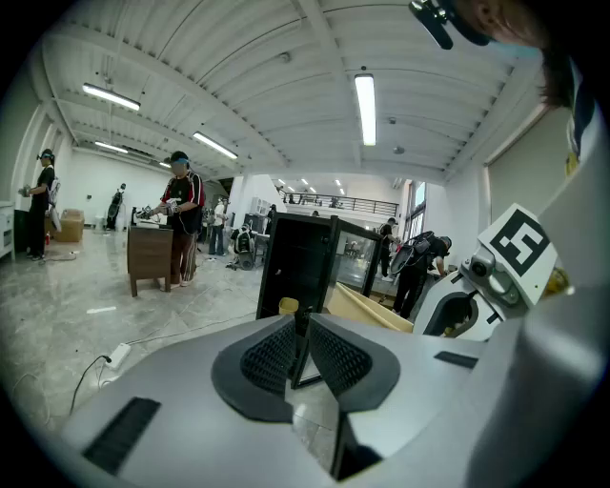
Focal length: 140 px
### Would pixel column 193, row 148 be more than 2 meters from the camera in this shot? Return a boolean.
true

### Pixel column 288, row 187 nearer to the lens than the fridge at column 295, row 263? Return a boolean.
false

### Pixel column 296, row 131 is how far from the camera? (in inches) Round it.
87 inches

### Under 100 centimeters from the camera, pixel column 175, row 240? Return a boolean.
false

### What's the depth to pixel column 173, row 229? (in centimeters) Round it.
132 centimeters

